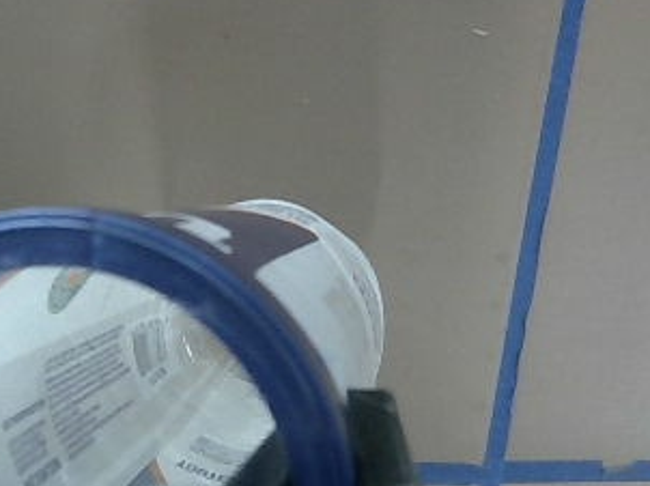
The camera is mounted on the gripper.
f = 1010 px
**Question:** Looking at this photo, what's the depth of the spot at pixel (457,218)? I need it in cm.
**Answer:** approx. 39.8 cm

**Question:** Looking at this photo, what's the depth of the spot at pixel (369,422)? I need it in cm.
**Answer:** approx. 14.5 cm

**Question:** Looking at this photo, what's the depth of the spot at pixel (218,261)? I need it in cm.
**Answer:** approx. 13.7 cm

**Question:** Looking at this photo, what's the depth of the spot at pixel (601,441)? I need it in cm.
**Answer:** approx. 44.8 cm

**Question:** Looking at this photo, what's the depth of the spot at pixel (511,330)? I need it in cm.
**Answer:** approx. 41.9 cm

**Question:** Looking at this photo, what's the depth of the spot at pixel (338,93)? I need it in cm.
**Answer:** approx. 36.9 cm

